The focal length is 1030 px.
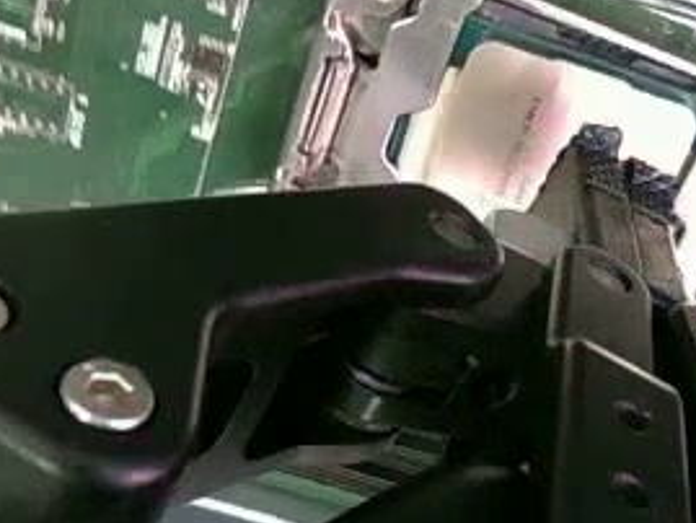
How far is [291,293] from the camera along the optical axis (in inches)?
3.70

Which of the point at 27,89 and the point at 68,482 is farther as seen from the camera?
the point at 27,89

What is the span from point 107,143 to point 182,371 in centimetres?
11.4

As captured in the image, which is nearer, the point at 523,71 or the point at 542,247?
the point at 542,247

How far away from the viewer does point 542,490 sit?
0.08 m

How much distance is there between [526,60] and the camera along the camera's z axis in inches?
6.19

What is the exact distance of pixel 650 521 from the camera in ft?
0.25

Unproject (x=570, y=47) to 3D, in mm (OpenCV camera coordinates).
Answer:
(35, -34, 158)

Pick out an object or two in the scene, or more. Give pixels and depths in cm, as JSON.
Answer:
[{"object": "cpu", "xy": [521, 130], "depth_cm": 16.4}, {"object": "cover", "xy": [376, 9], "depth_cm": 16.0}]

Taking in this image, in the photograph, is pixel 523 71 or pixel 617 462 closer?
pixel 617 462

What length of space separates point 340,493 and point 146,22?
0.335 ft

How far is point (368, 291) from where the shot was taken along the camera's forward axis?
10.1 cm

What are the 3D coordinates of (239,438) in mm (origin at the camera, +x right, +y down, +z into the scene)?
(-10, 17, 101)

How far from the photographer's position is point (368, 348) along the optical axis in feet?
0.35

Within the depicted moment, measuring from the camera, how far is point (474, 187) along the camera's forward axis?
174 mm

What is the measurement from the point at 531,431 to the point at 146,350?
3.4cm

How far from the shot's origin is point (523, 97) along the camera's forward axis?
0.16 metres

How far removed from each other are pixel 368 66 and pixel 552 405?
8.8cm
